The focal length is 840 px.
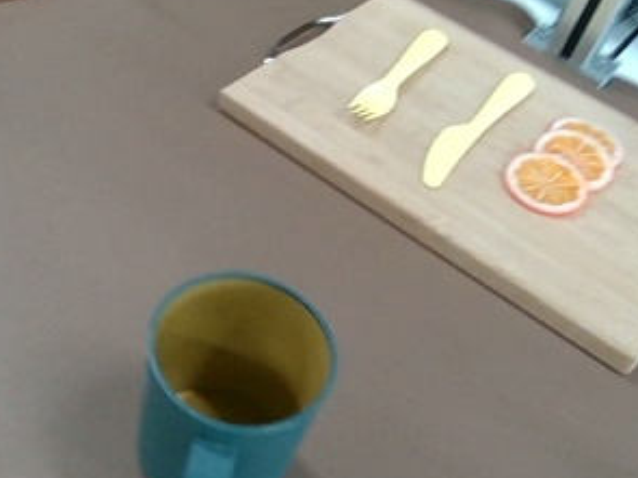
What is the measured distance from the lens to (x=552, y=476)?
1.537 feet

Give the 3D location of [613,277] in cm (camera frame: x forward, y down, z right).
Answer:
(56.7, 2.5, 18.6)

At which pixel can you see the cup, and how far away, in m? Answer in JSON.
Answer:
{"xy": [238, 394], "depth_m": 0.434}

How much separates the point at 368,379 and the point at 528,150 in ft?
0.806

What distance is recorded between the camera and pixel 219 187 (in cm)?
56.2

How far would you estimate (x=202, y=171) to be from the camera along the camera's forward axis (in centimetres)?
56.8

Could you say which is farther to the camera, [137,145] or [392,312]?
[137,145]

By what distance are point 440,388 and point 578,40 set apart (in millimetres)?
395

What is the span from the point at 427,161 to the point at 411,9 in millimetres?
202

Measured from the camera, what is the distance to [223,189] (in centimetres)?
56.1

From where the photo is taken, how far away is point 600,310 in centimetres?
54.5

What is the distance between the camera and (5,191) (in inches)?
20.14

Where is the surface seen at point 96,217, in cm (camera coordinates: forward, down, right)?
(51.6, -1.4, -14.1)

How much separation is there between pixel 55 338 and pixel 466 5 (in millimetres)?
528

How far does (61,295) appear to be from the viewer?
468 millimetres

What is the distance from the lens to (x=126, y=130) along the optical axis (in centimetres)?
57.8

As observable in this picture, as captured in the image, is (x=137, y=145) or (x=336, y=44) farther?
(x=336, y=44)

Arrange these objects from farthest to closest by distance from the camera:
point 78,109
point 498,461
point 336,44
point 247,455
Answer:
point 336,44 > point 78,109 > point 498,461 > point 247,455
